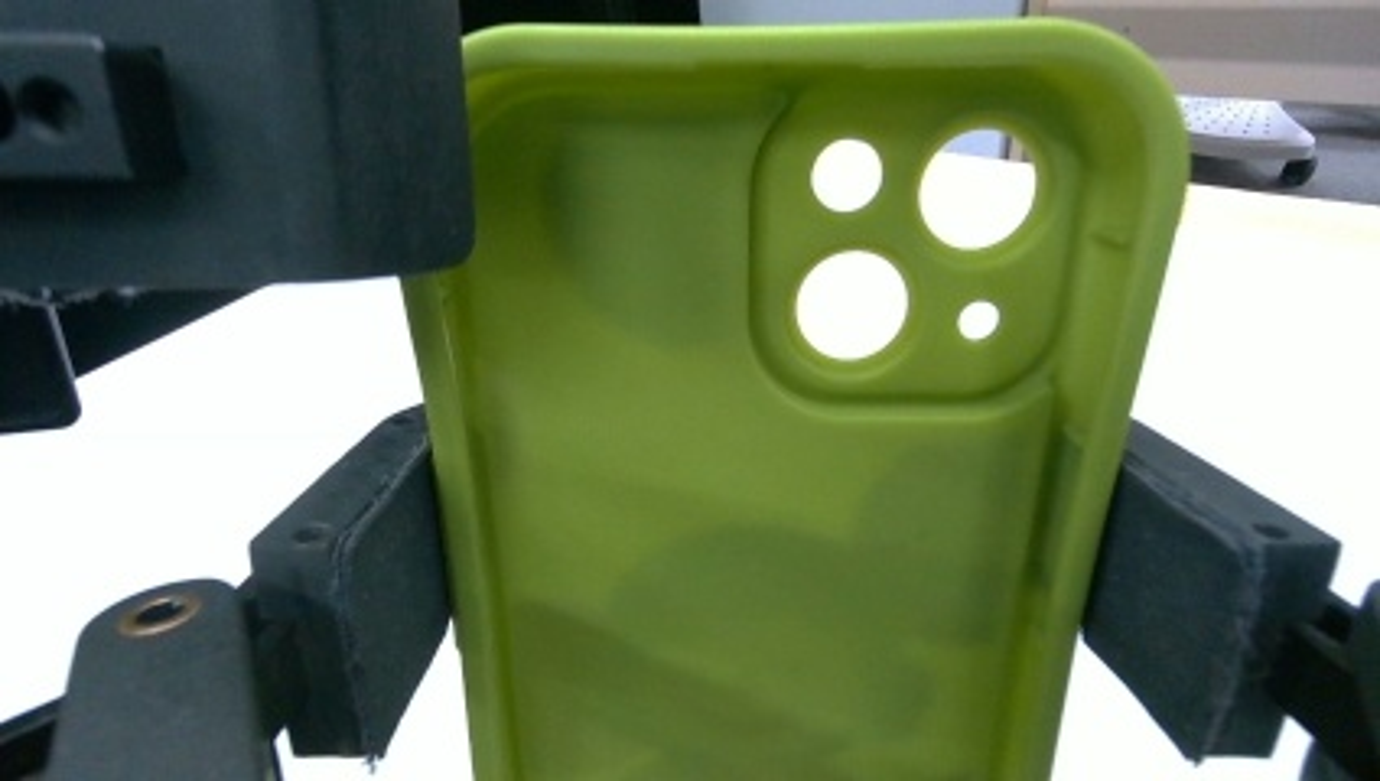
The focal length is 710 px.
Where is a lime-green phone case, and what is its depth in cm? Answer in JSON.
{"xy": [772, 528], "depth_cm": 8.6}
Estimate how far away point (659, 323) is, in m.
0.078
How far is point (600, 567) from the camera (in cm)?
8.7
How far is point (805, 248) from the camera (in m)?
0.079
